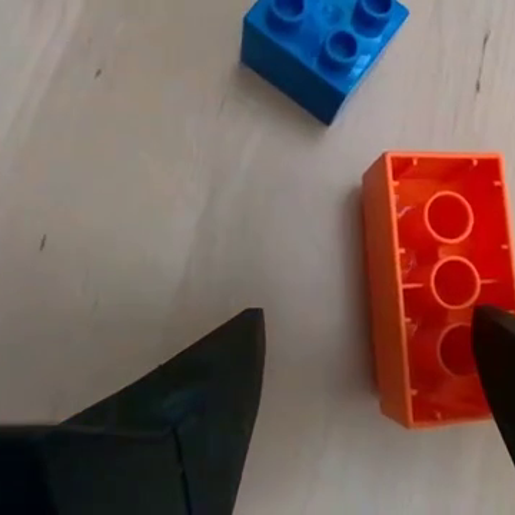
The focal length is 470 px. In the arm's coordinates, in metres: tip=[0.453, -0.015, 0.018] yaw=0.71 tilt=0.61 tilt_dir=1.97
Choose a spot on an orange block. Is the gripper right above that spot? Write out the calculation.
Orange block: pixel (444, 286)
Going straight down, the gripper lands at: (348, 338)
Offset right in the picture ≈ 0.018 m
Offset up in the picture ≈ 0.011 m
Picture right, in the arm's axes = (cos(yaw), sin(yaw)) = (cos(0.71), sin(0.71)) = (0.758, 0.652)
Picture up, in the arm's axes = (-sin(yaw), cos(yaw)) = (-0.652, 0.758)
Move = offset right × picture right + offset up × picture up = 0.018 × (0.758, 0.652) + 0.011 × (-0.652, 0.758) = (0.006, 0.020) m
New position = tip + move = (0.453, -0.015) + (0.006, 0.020) = (0.459, 0.005) m
Length of the move = √(0.006² + 0.020²) = 0.021 m
Lined up (within 0.02 m)? 0.021 ≥ 0.02, so no
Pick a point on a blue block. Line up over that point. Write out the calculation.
Blue block: pixel (325, 43)
Going straight down, the gripper lands at: (348, 338)
Offset right in the picture ≈ -0.012 m
Offset up in the picture ≈ 0.069 m
Picture right, in the arm's axes = (cos(yaw), sin(yaw)) = (cos(0.71), sin(0.71)) = (0.758, 0.652)
Picture up, in the arm's axes = (-sin(yaw), cos(yaw)) = (-0.652, 0.758)
Move = offset right × picture right + offset up × picture up = -0.012 × (0.758, 0.652) + 0.069 × (-0.652, 0.758) = (-0.054, 0.044) m
New position = tip + move = (0.453, -0.015) + (-0.054, 0.044) = (0.399, 0.029) m
Length of the move = √((-0.054)² + 0.044²) = 0.070 m
Lined up before the move (within 0.02 m)? 0.070 ≥ 0.02, so no
